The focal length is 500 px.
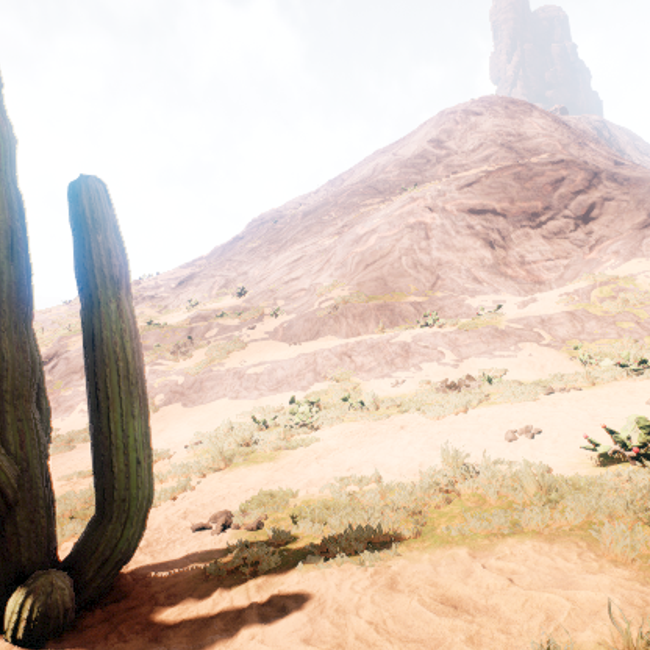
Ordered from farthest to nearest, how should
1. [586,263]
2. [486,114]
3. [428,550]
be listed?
[486,114]
[586,263]
[428,550]

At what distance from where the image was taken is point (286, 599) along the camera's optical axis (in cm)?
302

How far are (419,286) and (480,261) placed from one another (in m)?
3.54

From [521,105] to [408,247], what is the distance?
1158 inches

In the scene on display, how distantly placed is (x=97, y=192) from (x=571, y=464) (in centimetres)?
499

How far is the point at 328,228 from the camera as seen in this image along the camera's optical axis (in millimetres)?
32883

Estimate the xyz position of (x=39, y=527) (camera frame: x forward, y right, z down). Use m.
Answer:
(3.38, -1.79, 1.29)

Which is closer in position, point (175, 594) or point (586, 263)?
point (175, 594)

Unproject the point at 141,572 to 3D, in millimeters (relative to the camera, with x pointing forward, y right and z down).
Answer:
(4082, -1416, 1948)

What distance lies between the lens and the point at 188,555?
434 cm

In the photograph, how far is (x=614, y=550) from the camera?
2.81m

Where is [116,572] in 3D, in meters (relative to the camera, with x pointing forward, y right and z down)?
(3.56, -1.40, 1.69)

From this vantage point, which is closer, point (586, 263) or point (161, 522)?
point (161, 522)

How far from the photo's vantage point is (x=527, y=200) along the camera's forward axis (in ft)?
78.8

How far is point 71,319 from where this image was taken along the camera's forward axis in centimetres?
3232

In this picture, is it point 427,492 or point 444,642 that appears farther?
point 427,492

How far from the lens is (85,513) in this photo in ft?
20.5

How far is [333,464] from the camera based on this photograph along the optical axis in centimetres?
694

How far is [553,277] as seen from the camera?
21.5 meters

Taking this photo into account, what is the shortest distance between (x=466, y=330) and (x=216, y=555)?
499 inches

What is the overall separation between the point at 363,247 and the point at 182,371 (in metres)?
10.6

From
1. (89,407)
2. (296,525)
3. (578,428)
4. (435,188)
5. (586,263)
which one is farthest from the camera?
(435,188)

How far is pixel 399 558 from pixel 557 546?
105 cm
